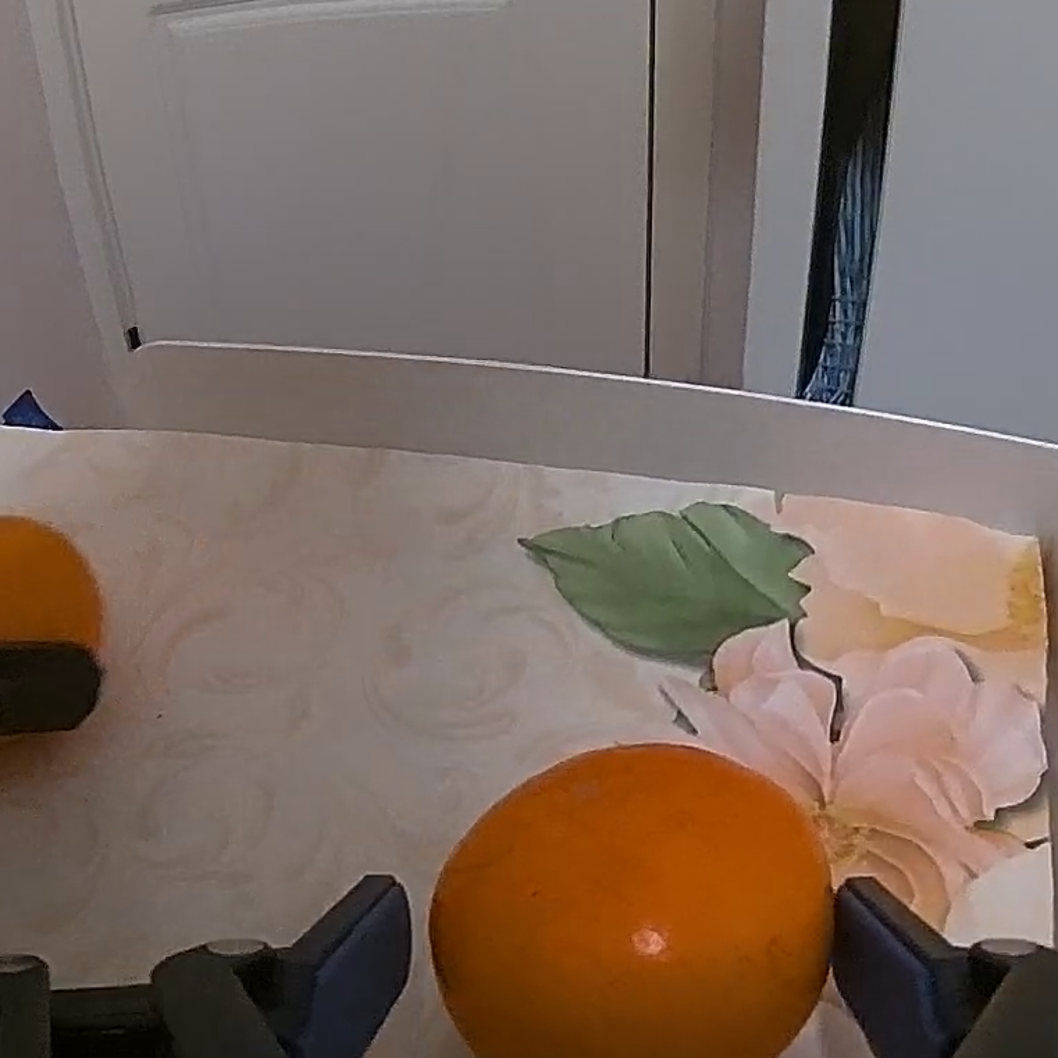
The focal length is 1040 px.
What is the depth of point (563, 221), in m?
1.118
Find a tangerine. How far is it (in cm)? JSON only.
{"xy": [634, 923], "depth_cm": 11.7}
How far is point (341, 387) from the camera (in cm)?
27.2
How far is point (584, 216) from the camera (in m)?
1.109
